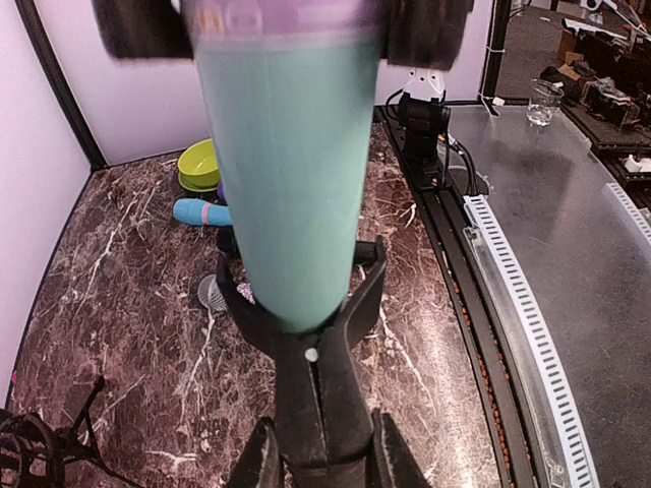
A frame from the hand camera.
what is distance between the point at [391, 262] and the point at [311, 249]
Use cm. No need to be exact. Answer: about 42 cm
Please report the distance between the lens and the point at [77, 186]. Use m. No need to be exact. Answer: about 0.71 m
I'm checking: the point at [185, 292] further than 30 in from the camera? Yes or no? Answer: no
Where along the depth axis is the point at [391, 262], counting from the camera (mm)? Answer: about 495 mm
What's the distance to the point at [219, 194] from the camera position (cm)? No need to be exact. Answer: about 58 cm
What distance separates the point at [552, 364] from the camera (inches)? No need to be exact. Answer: about 14 in
